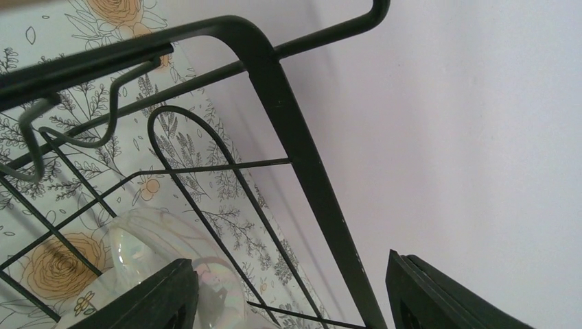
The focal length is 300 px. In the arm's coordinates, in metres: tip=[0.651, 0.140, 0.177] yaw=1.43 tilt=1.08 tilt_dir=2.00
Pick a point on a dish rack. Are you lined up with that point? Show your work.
Dish rack: pixel (31, 85)
Going straight down, the gripper lands at: (87, 230)
Offset right in the picture ~ -0.065 m
Offset up in the picture ~ 0.046 m
Picture right, in the arm's axes = (cos(yaw), sin(yaw)) = (cos(1.43), sin(1.43)) = (0.140, 0.990)
Picture up, in the arm's axes = (-sin(yaw), cos(yaw)) = (-0.990, 0.140)
Move = offset right * picture right + offset up * picture up = -0.065 * (0.140, 0.990) + 0.046 * (-0.990, 0.140) = (-0.055, -0.058) m
New position = tip + move = (0.651, 0.140) + (-0.055, -0.058) = (0.596, 0.082) m
Distance to move = sqrt((-0.055)**2 + (-0.058)**2) = 0.080 m
Lined up (within 0.02 m)? 0.080 >= 0.02, so no
